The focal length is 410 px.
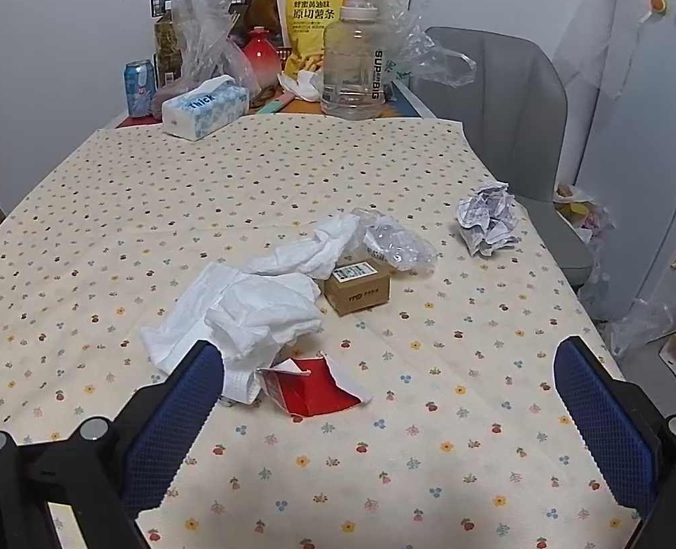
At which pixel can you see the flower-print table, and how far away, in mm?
[120, 227], 421 mm

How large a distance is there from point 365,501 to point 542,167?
43.62 inches

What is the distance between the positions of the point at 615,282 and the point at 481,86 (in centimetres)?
79.1

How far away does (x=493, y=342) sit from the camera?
30.7 centimetres

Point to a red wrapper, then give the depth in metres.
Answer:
(314,391), 0.264 metres

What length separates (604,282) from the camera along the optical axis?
118.0 cm

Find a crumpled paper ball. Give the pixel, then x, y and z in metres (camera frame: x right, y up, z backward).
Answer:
(487,217), at (0.146, 0.054, -0.379)

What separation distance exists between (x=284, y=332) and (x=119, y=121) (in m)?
0.735

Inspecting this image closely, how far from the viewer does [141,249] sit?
39.1 cm

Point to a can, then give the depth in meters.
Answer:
[138, 87], 0.685 meters

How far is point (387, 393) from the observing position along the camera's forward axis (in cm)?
27.4

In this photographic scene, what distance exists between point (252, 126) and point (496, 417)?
590mm

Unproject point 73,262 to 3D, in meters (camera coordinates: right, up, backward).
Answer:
(-0.281, 0.004, -0.369)

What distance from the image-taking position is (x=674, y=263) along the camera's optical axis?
91.5 centimetres

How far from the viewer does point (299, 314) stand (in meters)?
0.253

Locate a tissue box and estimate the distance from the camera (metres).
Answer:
(204, 107), 0.597 metres

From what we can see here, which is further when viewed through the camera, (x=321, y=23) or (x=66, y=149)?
(x=66, y=149)

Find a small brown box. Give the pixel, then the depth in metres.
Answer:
(357, 290), 0.322 metres

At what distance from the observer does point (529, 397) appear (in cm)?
26.5

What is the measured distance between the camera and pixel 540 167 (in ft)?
3.463

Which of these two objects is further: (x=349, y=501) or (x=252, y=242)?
(x=252, y=242)

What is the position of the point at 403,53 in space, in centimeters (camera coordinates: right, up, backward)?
(11.7, 41.4, -68.3)

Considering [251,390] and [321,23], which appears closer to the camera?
[251,390]
